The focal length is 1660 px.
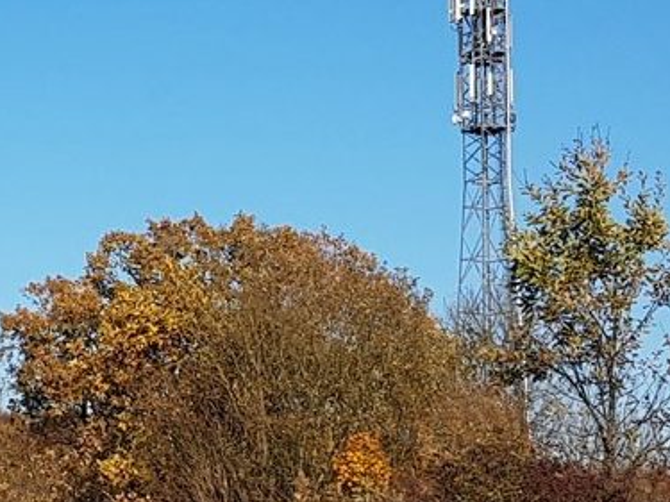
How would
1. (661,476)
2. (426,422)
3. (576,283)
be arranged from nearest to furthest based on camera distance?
(661,476)
(426,422)
(576,283)

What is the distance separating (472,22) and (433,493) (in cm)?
3316

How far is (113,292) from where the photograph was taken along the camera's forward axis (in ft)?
125

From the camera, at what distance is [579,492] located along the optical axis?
1401 centimetres

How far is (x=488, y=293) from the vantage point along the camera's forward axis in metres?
42.9

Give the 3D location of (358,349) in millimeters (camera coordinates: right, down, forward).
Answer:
(368, 1610, 27282)

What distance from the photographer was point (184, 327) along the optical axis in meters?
31.7

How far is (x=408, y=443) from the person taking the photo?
85.7ft

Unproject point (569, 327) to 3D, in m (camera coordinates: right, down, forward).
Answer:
(4.24, 1.43, 31.01)

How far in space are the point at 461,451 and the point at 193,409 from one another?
11186 millimetres

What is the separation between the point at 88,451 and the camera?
32.6m

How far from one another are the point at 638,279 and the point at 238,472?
9372 mm

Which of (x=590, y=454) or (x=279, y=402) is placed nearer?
(x=590, y=454)

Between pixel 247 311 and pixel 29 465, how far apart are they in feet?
34.6

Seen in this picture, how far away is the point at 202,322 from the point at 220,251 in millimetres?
8728

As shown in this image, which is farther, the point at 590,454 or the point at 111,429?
the point at 111,429

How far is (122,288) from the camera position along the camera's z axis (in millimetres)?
35466

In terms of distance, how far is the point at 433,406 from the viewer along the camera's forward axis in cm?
2662

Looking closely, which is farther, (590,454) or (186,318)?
(186,318)

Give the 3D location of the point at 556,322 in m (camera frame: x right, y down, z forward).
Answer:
(4.06, 1.34, 31.33)

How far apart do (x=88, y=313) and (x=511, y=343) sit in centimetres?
1049

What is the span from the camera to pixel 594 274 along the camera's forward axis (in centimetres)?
3155

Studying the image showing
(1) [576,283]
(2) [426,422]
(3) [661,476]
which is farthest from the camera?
(1) [576,283]
